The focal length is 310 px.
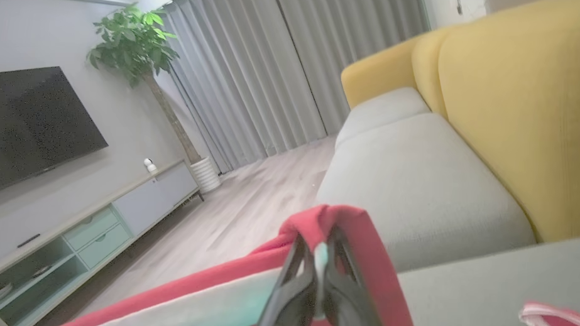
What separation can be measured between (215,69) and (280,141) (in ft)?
3.824

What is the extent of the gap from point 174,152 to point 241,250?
2321 millimetres

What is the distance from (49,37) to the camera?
9.627 ft

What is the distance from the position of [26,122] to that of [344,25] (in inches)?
120.00

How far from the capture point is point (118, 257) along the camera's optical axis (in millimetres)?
2785

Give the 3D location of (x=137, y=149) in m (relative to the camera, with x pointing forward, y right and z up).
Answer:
(3.335, -1.548, 0.121)

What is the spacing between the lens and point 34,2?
115.06 inches

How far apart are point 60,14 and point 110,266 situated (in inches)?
91.68

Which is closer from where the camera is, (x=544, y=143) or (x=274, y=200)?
(x=544, y=143)

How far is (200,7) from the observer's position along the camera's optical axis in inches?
153.51

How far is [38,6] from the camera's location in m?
2.944

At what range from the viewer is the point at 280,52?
3870 mm

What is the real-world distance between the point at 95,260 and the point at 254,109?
2570mm

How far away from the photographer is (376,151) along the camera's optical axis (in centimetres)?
124.8

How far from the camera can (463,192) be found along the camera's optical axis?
0.706 metres

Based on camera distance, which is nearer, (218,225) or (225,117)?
(218,225)

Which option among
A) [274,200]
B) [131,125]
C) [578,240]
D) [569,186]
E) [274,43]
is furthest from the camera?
[274,43]

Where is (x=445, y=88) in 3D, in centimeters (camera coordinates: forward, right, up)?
(143.2, 71.6, 34.2)

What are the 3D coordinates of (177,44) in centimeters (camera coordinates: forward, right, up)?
(411.0, -135.0, 141.6)

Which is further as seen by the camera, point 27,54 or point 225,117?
point 225,117

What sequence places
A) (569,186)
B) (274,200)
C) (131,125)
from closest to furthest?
(569,186), (274,200), (131,125)

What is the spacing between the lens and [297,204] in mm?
2151

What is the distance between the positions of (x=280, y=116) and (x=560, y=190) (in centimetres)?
372.6
